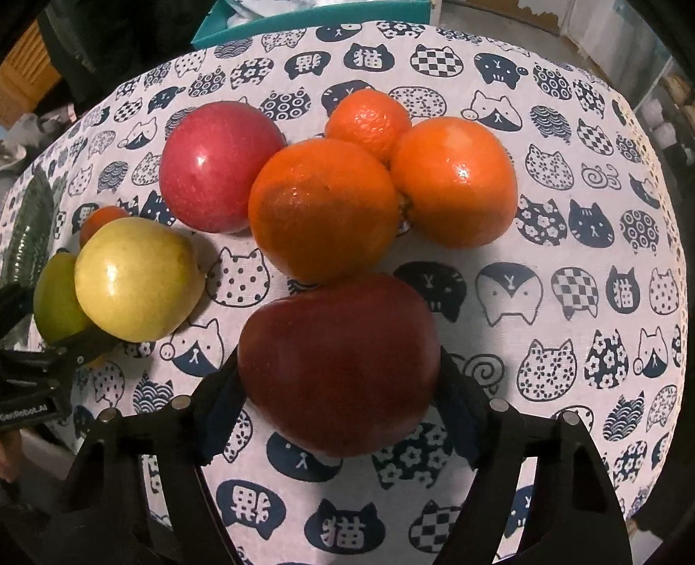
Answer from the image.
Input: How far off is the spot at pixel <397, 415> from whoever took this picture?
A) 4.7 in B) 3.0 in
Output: B
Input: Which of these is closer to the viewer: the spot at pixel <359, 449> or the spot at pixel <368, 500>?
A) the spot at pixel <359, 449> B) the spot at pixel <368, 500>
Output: A
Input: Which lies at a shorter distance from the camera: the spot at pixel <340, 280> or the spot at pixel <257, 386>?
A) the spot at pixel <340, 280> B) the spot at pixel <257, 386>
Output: B
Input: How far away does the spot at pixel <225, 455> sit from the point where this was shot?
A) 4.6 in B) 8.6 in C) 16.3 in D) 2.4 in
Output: A
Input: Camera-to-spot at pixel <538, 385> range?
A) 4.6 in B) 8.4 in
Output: A
